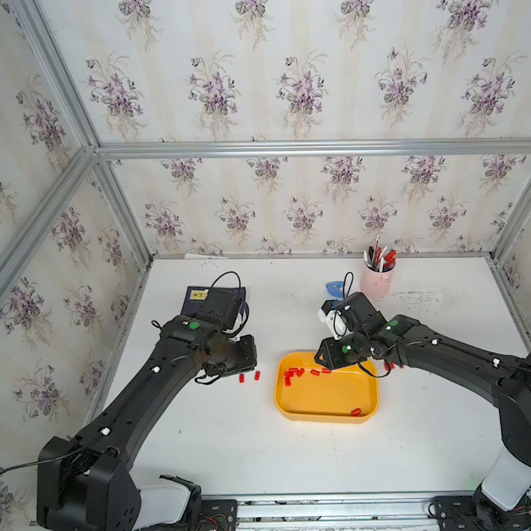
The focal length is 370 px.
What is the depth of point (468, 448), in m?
0.845
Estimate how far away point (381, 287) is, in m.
1.065
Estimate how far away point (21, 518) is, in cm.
73.0
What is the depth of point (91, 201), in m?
0.997
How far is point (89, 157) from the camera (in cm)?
90.8
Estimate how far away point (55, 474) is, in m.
0.399
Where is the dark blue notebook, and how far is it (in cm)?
(195, 295), 109.6 cm
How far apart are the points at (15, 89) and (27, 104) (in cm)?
2.9
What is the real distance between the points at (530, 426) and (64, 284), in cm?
97.0
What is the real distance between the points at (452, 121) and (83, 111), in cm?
90.9
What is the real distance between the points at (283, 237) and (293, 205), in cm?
12.1
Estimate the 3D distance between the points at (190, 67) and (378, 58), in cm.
42.7
